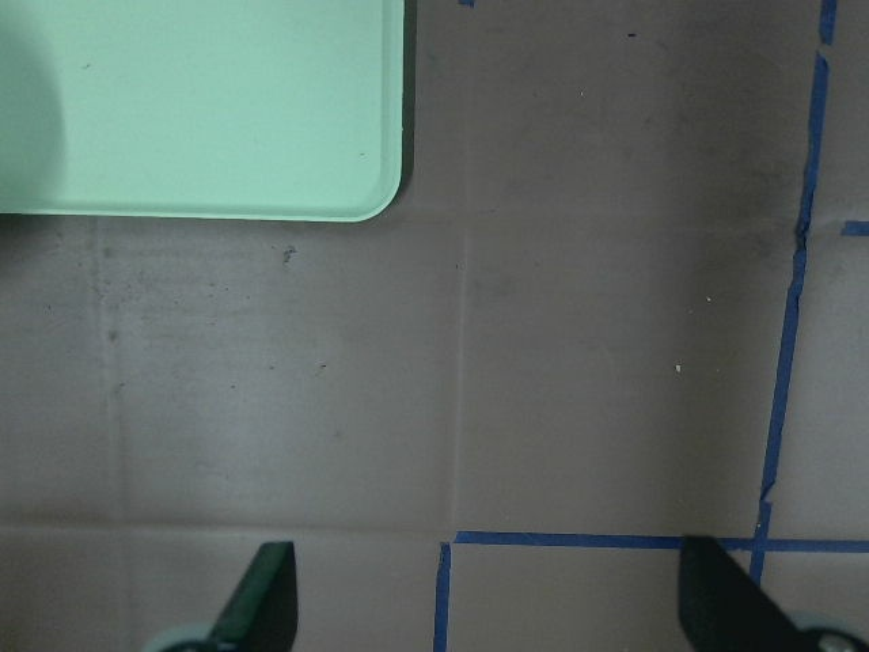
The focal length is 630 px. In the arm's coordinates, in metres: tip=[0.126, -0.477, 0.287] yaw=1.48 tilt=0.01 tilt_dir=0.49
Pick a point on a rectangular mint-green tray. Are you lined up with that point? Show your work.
Rectangular mint-green tray: at (249, 109)
Going straight down, the gripper lands at: (454, 363)
Gap right in the picture: about -0.132 m
Gap up in the picture: about 0.174 m
Picture right, in the arm's axes = (cos(yaw), sin(yaw)) = (cos(1.48), sin(1.48)) = (0.091, 0.996)
Picture up, in the arm's axes = (-sin(yaw), cos(yaw)) = (-0.996, 0.091)
Move = gap right * picture right + gap up * picture up = -0.132 * (0.091, 0.996) + 0.174 * (-0.996, 0.091) = (-0.185, -0.116) m
New position = tip + move = (0.126, -0.477) + (-0.185, -0.116) = (-0.059, -0.593) m
Distance to move = sqrt((-0.185)^2 + (-0.116)^2) = 0.218 m
Lined up (within 0.02 m)? 0.218 >= 0.02, so no
